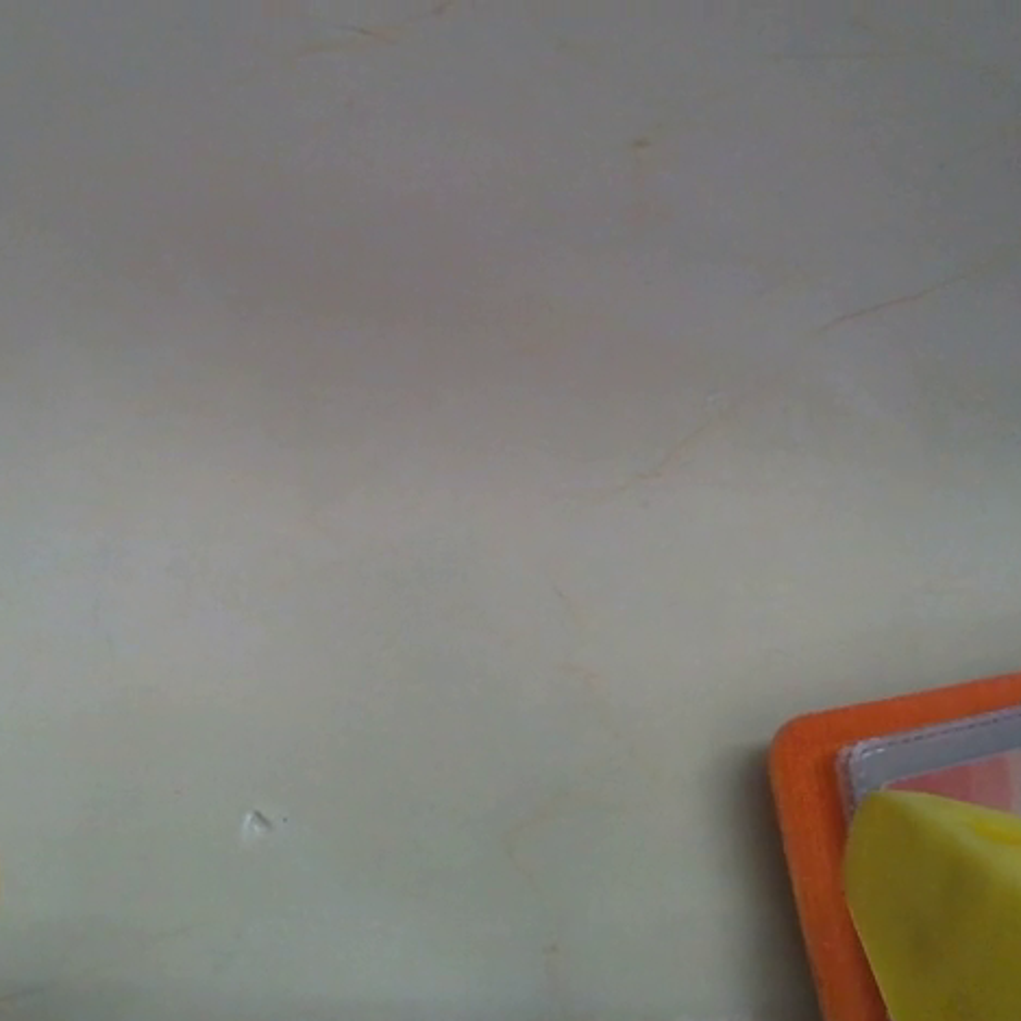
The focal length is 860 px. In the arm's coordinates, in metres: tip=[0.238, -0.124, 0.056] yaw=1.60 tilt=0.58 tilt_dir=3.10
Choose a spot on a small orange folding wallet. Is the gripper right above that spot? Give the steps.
Small orange folding wallet: pixel (1006, 741)
Spot straight below the gripper: (403, 776)
Error right in the picture: about 0.093 m
Error up in the picture: about 0.004 m
Picture right, in the arm's axes = (cos(yaw), sin(yaw)) = (cos(1.60), sin(1.60)) = (-0.029, 1.000)
Picture up, in the arm's axes = (-sin(yaw), cos(yaw)) = (-1.000, -0.029)
Move = error right * picture right + error up * picture up = 0.093 * (-0.029, 1.000) + 0.004 * (-1.000, -0.029) = (-0.007, 0.093) m
Goal = tip + move = (0.238, -0.124) + (-0.007, 0.093) = (0.231, -0.031) m
Length of the move = sqrt((-0.007)^2 + 0.093^2) = 0.093 m
Lined up (within 0.02 m)? 0.093 >= 0.02, so no
